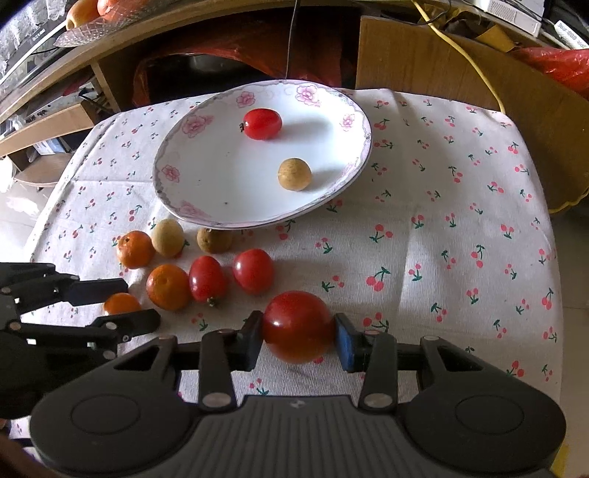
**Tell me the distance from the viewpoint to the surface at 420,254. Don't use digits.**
Eighteen centimetres

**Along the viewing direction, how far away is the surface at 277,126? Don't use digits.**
Twenty-two centimetres

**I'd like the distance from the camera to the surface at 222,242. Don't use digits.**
Nineteen centimetres

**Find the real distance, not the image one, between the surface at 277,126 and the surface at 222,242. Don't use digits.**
Eleven centimetres

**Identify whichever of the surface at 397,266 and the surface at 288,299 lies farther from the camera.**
The surface at 397,266

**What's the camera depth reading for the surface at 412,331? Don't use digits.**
Sixteen centimetres

